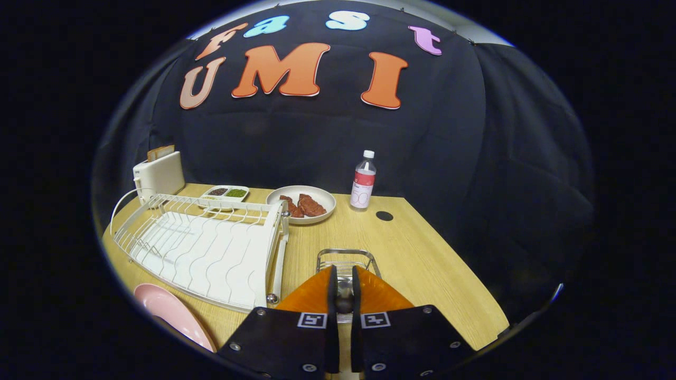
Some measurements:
Can you measure the wooden worktop at pixel (422, 264) to the spot at pixel (215, 196), in metres? 0.578 m
How much farther from the viewer is the spot at pixel (418, 198) than the wooden worktop at pixel (422, 264), in metres? 0.405 m
Estimate the true distance between the spot at pixel (418, 198) and the spot at pixel (311, 240). In metres, please. 0.543 m
Of the spot at pixel (215, 196) and the spot at pixel (287, 139), which lies nearer to the camera? The spot at pixel (215, 196)
